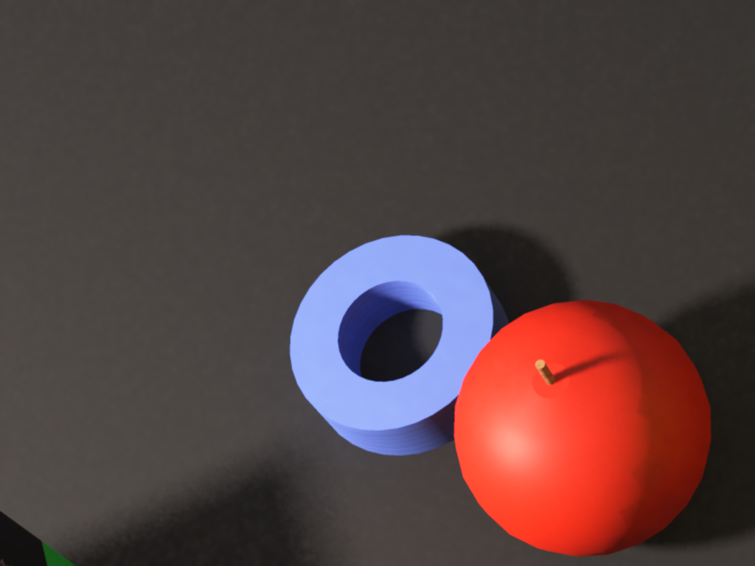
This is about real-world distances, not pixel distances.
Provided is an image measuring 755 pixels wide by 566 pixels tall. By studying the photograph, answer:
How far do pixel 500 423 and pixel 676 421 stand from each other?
0.146ft

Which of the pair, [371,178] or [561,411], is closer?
[561,411]

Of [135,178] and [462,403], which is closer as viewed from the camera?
[462,403]

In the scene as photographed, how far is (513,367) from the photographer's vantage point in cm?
54.4

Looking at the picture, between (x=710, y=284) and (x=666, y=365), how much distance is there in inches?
2.71

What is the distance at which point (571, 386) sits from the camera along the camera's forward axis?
53.5 cm

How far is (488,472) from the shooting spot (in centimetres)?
54.5

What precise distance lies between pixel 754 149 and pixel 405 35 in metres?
0.12

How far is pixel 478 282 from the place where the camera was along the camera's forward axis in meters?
0.61

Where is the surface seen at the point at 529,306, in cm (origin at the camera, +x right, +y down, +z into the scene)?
(4.4, 0.7, 62.1)

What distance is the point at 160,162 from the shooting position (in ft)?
2.27

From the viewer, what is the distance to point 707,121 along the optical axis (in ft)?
2.06

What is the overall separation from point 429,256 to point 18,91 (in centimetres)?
18.4

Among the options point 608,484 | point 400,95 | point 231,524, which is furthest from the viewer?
point 400,95

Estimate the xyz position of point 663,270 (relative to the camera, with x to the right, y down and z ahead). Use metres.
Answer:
(0.082, -0.004, 0.612)

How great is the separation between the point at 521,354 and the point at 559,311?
1.7 cm

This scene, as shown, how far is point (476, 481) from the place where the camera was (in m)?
0.55

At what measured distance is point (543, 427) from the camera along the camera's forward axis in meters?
0.53

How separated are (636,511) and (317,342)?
0.398 ft

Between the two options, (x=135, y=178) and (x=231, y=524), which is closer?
(x=231, y=524)

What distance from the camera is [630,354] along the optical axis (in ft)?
1.77

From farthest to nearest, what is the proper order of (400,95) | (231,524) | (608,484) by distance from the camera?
(400,95)
(231,524)
(608,484)

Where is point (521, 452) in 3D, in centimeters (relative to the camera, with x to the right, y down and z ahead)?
(3.6, 4.3, 53.6)
